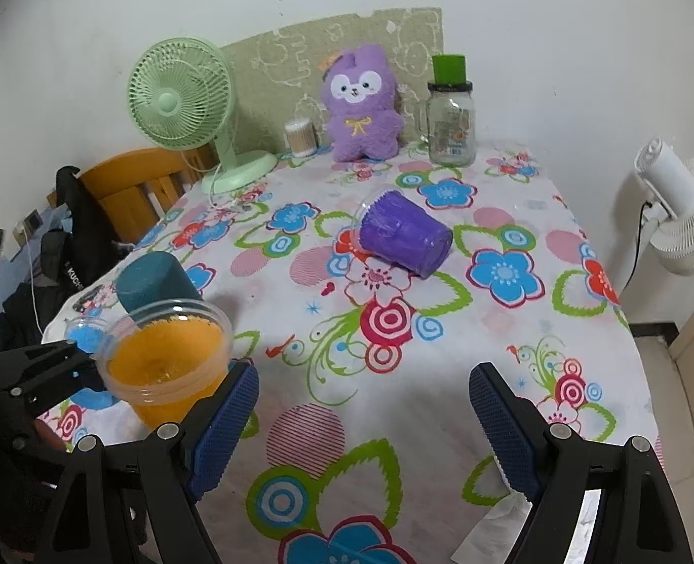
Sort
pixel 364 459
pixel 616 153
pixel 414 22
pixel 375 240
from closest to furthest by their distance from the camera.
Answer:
pixel 364 459 < pixel 375 240 < pixel 414 22 < pixel 616 153

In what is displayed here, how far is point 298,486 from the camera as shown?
17.4cm

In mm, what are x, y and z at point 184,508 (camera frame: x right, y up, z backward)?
(-35, -47, -45)

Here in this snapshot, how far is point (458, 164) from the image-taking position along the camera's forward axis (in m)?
0.45

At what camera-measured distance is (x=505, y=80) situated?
446mm

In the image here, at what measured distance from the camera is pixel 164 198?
761mm

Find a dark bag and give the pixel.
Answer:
[87,236]

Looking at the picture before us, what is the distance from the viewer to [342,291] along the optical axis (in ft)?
0.99

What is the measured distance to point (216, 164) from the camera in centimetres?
69.6

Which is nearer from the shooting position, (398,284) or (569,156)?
(398,284)

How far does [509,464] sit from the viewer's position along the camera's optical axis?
7.2 cm

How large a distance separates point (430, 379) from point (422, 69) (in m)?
0.54

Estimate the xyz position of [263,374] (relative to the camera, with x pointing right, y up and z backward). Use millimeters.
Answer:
(-70, -77, -247)

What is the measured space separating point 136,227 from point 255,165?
611 millimetres

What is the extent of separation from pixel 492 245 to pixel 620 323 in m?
0.16

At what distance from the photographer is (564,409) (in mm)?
170

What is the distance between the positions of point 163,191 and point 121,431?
726mm

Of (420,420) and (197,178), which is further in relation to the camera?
(197,178)

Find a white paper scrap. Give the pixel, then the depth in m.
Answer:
[492, 530], 0.127 m
